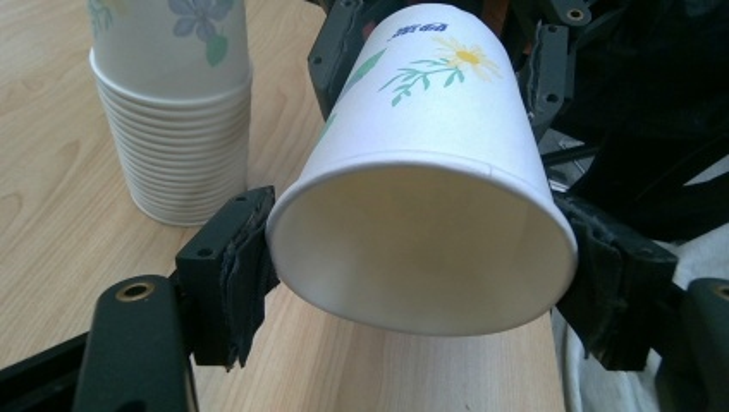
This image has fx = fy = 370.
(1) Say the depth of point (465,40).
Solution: About 101 mm.
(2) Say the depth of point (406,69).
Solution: About 90 mm.
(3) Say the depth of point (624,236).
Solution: About 78 mm.
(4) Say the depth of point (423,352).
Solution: About 221 mm.
